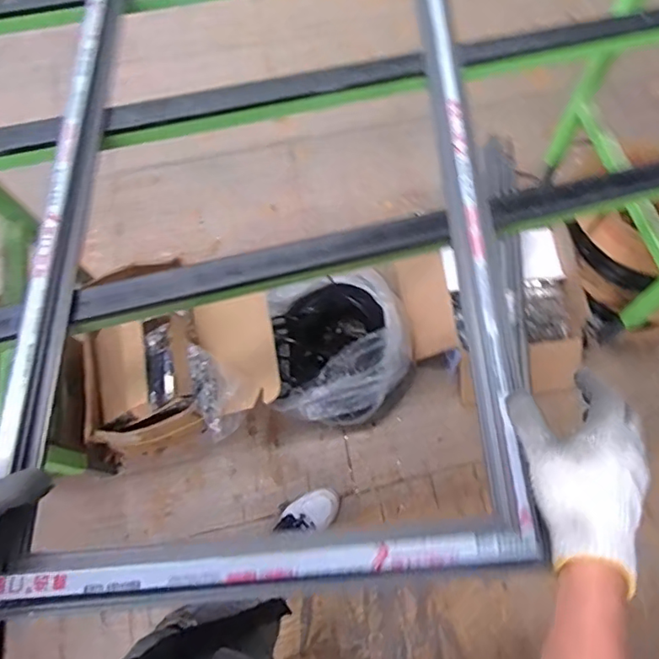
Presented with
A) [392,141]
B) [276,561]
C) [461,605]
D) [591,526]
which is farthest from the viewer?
[392,141]

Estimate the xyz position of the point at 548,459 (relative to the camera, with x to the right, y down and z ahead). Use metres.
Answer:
(0.177, 0.104, 0.434)

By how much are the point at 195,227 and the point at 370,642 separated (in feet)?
3.938

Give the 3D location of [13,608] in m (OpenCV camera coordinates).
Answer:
(-0.273, 0.240, 0.534)

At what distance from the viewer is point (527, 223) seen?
0.656 metres

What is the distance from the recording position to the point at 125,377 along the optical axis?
4.009 feet

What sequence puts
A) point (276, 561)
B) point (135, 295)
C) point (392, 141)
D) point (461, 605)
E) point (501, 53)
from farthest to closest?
point (392, 141) > point (461, 605) > point (501, 53) > point (135, 295) > point (276, 561)

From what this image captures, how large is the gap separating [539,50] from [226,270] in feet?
1.841

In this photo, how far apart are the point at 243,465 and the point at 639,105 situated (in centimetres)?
174.3

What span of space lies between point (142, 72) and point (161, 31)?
0.163m

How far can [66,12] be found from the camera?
84.2cm

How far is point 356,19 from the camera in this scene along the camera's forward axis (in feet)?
6.508

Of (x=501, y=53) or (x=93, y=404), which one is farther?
(x=93, y=404)

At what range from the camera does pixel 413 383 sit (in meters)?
1.444

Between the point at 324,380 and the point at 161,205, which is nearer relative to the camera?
the point at 324,380

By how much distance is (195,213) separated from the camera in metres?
1.708

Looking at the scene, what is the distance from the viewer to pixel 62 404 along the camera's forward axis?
1244mm

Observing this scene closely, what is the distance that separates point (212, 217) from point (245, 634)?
1.263 m

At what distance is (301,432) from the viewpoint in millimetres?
1438

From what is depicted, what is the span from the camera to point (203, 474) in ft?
4.640

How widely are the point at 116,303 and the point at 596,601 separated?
54.2 cm

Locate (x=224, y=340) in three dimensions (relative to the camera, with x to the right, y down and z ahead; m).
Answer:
(-0.251, 0.019, 1.365)

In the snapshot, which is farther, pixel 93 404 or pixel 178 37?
pixel 178 37
